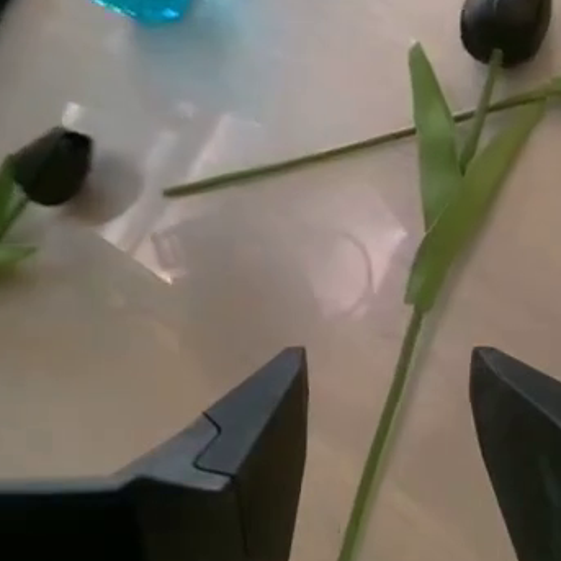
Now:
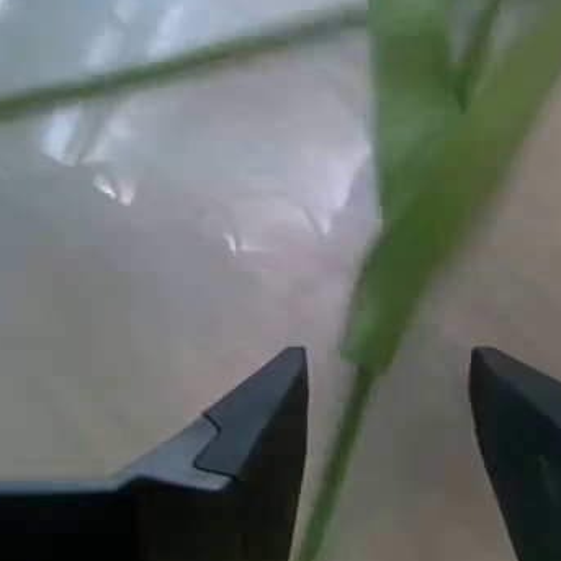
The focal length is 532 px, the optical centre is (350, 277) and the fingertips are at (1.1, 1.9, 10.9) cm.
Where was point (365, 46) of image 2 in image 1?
[416, 147]
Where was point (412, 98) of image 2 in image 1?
[438, 172]
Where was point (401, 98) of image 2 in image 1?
[437, 174]
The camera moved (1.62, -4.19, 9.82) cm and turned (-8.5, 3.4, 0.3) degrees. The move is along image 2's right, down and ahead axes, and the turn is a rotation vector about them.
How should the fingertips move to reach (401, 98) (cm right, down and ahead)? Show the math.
In image 1: (437, 174)
Lens distortion: small
Without the rotation = (437, 174) rotated by (8.5, -3.4, -0.3) degrees = (407, 90)
Parallax in y = 90 - 98 = -8 px, too small to triangulate
Depth by eye ≈ 12.2 cm
Right of the camera = (x - centre x) * depth / focal length = (401 - 350) * 12.2 / 532 = 1.2 cm
Down from the camera = (y - centre y) * depth / focal length = (98 - 277) * 12.2 / 532 = -4.1 cm
From the fingertips = (right, down, depth) - fingertips = (1.2, -4.1, 12.2) - (1.1, 1.9, 10.9) = (0.1, -6.0, 1.3) cm
Between the fingers? no
